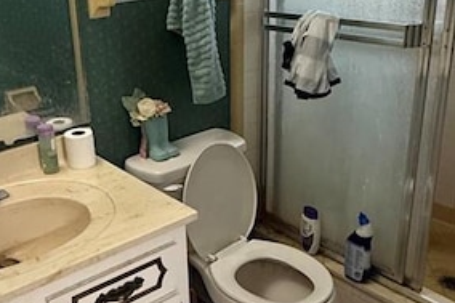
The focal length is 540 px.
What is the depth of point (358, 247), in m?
1.90
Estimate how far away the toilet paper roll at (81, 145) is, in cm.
149.2
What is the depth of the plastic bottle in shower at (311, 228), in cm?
203.9
